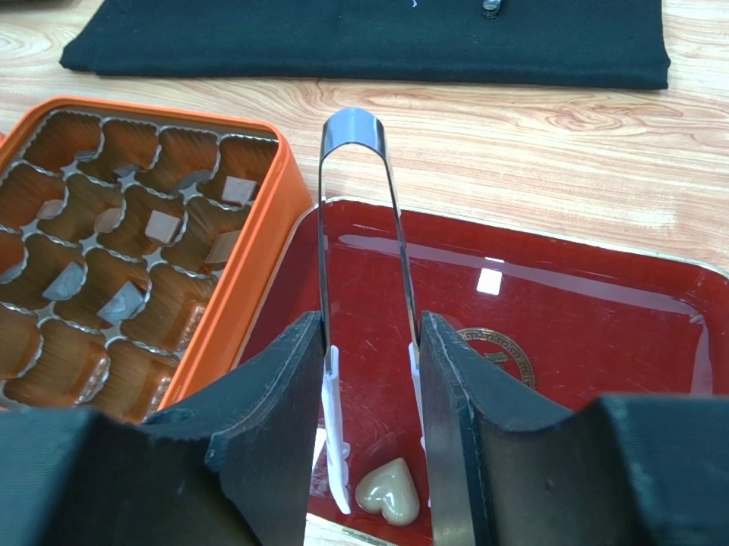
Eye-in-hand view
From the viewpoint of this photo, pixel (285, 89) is 36.9 centimetres away.
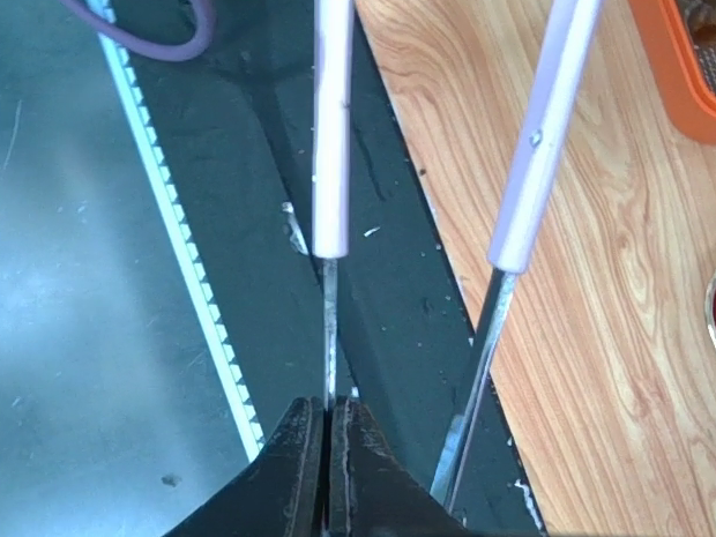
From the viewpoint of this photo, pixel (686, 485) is 32.8 centimetres away.
